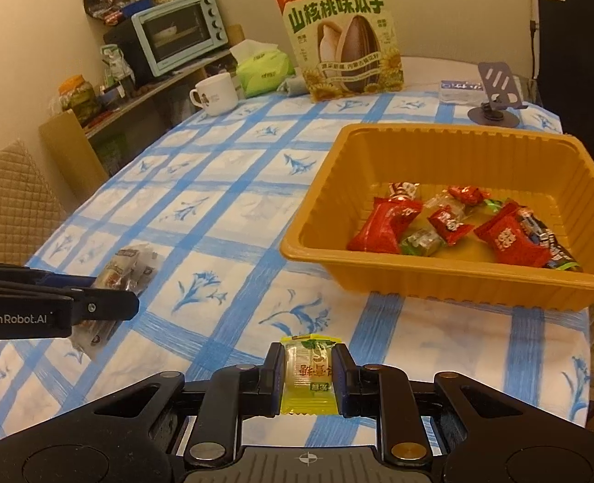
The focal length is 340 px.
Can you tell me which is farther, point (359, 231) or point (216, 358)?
point (359, 231)

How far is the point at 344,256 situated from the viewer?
8.94 inches

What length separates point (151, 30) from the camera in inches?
43.90

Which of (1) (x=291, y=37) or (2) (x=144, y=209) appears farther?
(1) (x=291, y=37)

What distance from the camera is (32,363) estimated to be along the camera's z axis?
12.44 inches

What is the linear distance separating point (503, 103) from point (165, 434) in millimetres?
550

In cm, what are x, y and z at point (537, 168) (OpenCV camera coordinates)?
(26.2, -8.6, 30.6)

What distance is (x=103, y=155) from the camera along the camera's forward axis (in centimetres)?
132.7

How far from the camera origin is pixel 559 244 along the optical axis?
243mm

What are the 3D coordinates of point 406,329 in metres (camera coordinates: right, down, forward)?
(0.084, 0.066, 0.247)

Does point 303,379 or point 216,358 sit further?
point 216,358

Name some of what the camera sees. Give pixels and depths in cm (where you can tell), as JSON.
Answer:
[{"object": "orange tray", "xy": [460, 283]}, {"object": "small yellow-wrapped candy", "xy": [309, 376], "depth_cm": 12.7}, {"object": "green tissue pack", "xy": [262, 68], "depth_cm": 76.5}, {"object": "blue-checked tablecloth", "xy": [226, 208], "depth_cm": 43.5}, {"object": "white mug", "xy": [216, 94], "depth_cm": 72.1}, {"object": "sunflower seed bag", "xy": [343, 38], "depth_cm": 55.9}]

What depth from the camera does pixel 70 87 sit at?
1.022m

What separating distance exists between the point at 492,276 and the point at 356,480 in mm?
180

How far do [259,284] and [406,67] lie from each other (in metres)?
0.699

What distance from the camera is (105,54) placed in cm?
114.5

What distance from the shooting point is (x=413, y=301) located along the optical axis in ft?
0.862

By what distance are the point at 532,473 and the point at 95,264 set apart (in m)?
0.512
